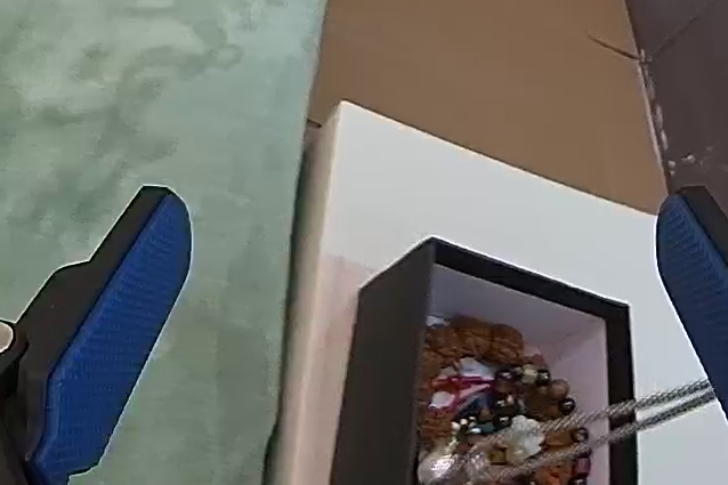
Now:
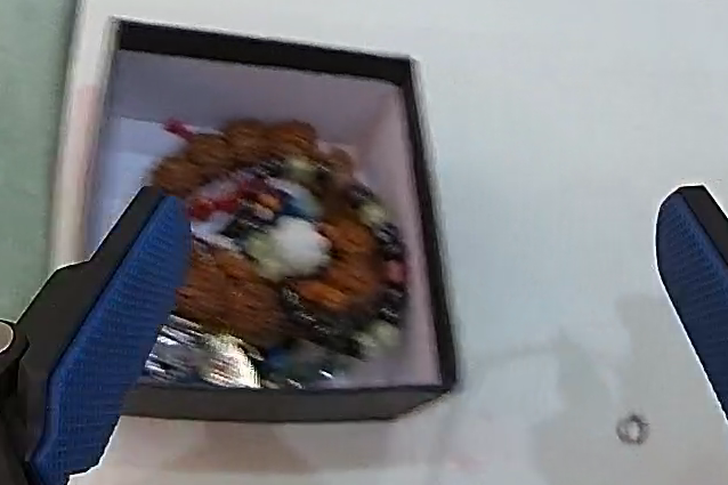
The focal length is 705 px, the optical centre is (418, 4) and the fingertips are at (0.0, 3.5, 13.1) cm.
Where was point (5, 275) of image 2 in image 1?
[244, 418]
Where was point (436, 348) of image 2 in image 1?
out of view
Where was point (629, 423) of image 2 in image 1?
out of view
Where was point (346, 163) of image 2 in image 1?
[545, 367]
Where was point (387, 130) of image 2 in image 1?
[584, 349]
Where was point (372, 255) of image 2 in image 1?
[568, 448]
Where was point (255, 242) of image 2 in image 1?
[505, 434]
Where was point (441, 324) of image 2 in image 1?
out of view
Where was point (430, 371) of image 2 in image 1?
out of view
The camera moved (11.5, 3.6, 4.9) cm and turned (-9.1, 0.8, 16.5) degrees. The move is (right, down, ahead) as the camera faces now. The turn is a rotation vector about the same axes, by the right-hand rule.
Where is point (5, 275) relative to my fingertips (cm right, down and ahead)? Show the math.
In image 1: (244, 418)
Lens distortion: too large to triangulate
Depth ≈ 19.8 cm
Right of the camera ≈ -14.2 cm
Down from the camera ≈ 9.3 cm
Offset = (right, down, depth) − fingertips = (-14.2, 9.3, 19.8) − (0.0, 3.5, 13.1) = (-14.2, 5.8, 6.7) cm
Would closing now pinch that exact spot? no
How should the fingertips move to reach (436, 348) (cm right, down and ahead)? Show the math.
In image 1: out of view, so can't triangulate
Depth ≈ 18.3 cm
Right of the camera ≈ 0.5 cm
Down from the camera ≈ 9.7 cm
Offset = (right, down, depth) − fingertips = (0.5, 9.7, 18.3) − (0.0, 3.5, 13.1) = (0.5, 6.2, 5.2) cm
Would closing now pinch that exact spot? no
